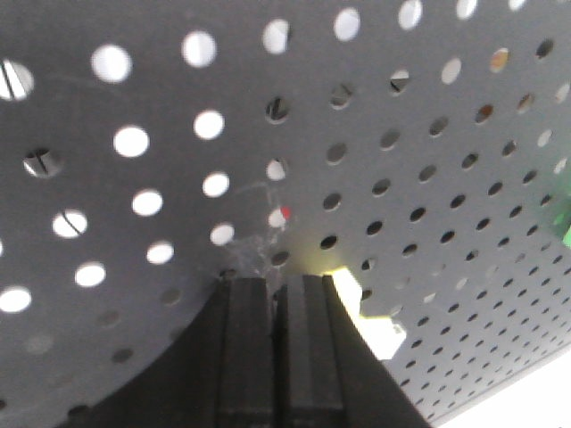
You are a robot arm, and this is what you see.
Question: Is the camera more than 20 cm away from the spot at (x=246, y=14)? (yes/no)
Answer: no

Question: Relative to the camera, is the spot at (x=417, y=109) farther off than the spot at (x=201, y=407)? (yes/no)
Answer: yes

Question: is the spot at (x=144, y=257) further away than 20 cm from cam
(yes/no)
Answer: no

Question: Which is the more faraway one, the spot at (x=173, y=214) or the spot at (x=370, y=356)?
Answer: The spot at (x=173, y=214).

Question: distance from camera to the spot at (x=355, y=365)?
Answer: Depth: 7.9 cm.

